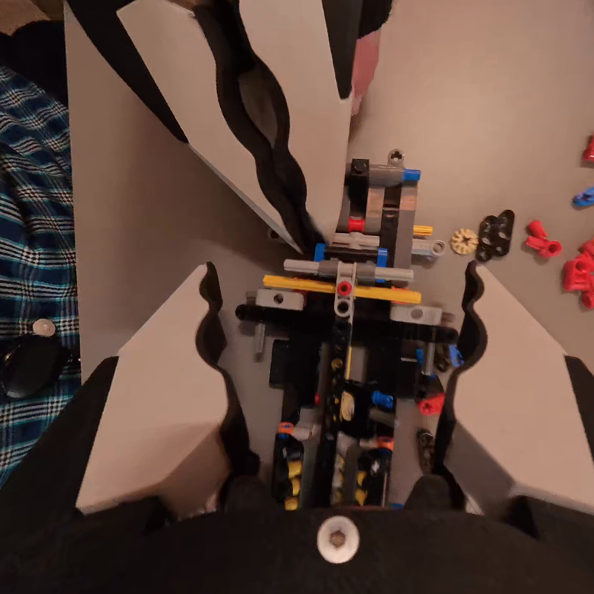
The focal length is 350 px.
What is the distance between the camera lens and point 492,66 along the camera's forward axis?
166 mm

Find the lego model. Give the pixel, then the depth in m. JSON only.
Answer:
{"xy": [345, 311], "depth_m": 0.152}

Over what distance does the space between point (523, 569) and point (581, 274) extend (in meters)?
0.160

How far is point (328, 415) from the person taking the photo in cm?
15.0

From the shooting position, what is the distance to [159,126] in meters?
0.203

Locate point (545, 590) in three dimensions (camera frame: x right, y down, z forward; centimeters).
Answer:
(3.2, 3.7, 4.1)

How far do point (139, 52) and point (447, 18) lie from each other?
0.494 ft

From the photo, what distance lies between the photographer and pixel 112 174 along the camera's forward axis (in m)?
0.209

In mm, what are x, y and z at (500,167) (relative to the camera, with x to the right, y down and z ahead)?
(105, -65, 165)

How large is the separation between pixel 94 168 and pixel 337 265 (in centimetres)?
15.1

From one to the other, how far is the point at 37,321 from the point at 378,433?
182 mm

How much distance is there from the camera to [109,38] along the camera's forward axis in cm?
12.2

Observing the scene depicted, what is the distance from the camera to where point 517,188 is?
164 millimetres

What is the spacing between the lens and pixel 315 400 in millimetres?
177

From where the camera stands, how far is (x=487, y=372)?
0.252 ft
